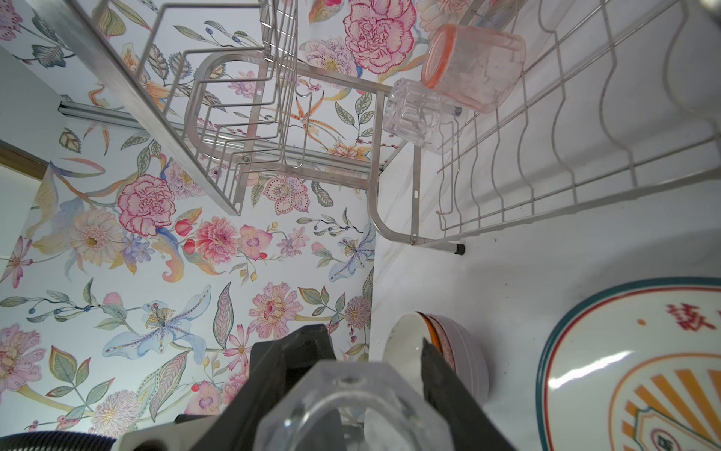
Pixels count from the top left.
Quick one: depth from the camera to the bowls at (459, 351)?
27.1 centimetres.
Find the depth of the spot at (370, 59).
50.4 centimetres.
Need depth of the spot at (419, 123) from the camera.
33.2 centimetres.
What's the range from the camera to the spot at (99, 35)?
8.5 centimetres.
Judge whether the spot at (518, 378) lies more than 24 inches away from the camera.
No.
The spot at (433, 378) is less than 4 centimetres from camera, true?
No.
